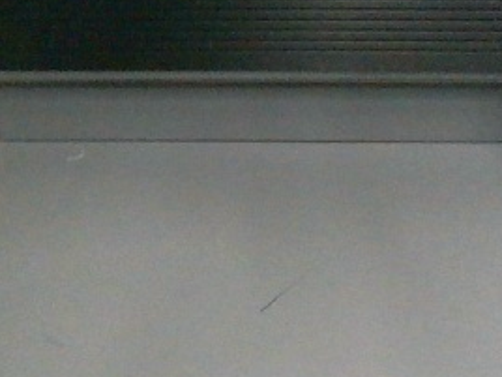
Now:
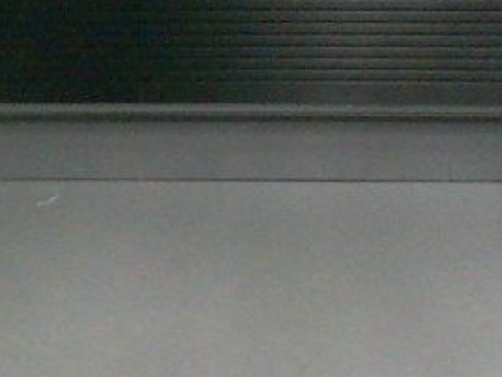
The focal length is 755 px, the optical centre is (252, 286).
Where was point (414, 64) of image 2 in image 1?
[396, 36]
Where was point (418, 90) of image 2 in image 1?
[400, 59]
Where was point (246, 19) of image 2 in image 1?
out of view
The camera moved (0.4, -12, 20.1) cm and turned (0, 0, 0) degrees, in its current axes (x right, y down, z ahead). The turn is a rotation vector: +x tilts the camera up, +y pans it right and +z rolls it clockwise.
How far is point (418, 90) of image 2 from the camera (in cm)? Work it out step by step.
Match in image 1: (400, 59)
Lens distortion: small
With the camera's turn undone = (400, 59) rotated by (0, 0, 0) degrees = (400, 59)
Parallax in y = 59 − 90 = -31 px
Pixels from centre = 59 − 286 = -227 px
Depth = (focal length × move down − pixels from centre × move ahead) / parallax = (755 × (-12) − (-227) × 20.1) / (-31) = (-9060 − (-4562.7)) / (-31) = -4497.3 / (-31) = 145.1 cm
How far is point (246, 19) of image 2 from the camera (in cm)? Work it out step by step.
Match in image 1: out of view, so can't triangulate
Depth ≈ 138.0 cm
